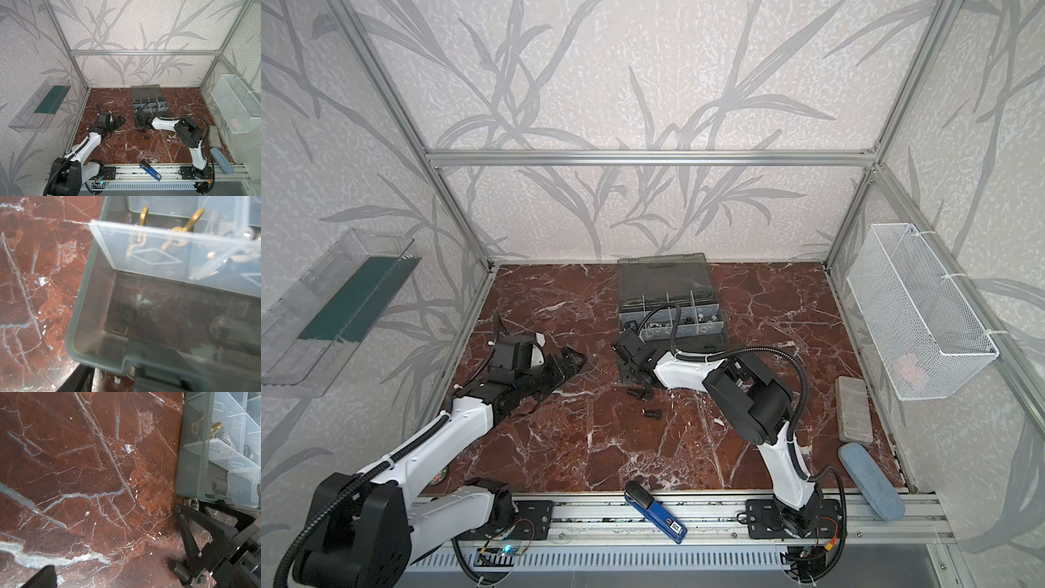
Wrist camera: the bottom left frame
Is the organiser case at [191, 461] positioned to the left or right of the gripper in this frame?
right
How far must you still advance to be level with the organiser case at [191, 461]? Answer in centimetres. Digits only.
14
